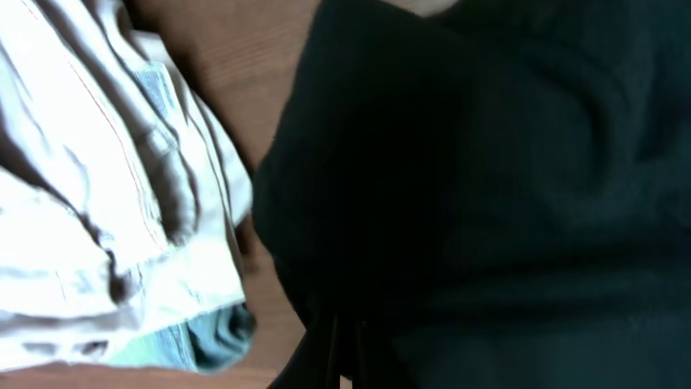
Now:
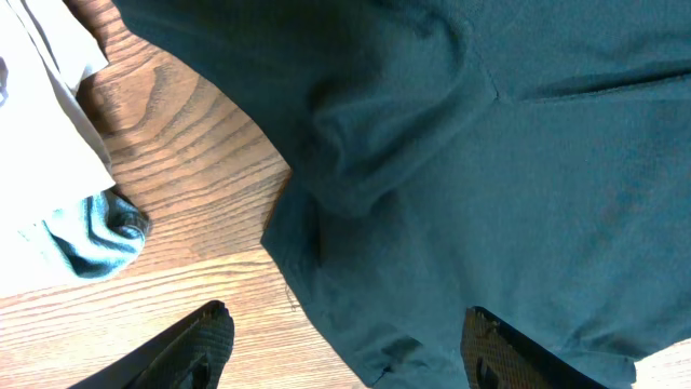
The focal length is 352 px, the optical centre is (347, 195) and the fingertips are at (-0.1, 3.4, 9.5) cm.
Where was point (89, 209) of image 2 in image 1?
[218, 313]
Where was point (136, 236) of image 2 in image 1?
[245, 337]
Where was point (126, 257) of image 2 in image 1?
[233, 356]
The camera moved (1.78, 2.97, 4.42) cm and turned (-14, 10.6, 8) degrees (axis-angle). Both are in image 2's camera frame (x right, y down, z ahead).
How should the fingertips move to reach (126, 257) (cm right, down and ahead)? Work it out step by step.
Match in image 1: (233, 356)
Lens distortion: small
With the camera's turn undone = (233, 356) rotated by (14, -10.6, -8) degrees = (187, 287)
Disparity in x = 187 - 126 = 61 px
Pixels from centre = 187 - 347 = -160 px
Depth = (focal length · move right - pixels from centre · move ahead) / disparity = (352 · 1.78 - (-160) · 4.42) / 61 = (626.56 - (-707.2)) / 61 = 1333.76 / 61 = 21.9 cm
Right of the camera = (x - centre x) · depth / focal length = (126 - 347) · 21.9 / 352 = -13.7 cm
Down from the camera = (y - centre y) · depth / focal length = (257 - 195) · 21.9 / 352 = 3.9 cm
From the fingertips = (right, down, depth) - fingertips = (-13.7, 3.9, 21.9) - (-0.1, 3.4, 9.5) = (-13.6, 0.5, 12.4) cm
Between the fingers? no
